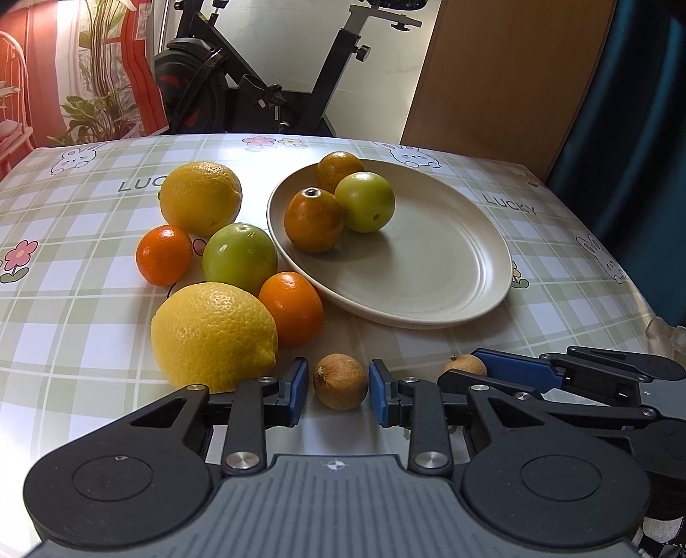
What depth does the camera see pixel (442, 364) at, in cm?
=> 17.7
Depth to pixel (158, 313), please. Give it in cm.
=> 12.8
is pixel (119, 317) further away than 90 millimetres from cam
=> Yep
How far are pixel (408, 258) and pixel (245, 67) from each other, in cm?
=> 91.1
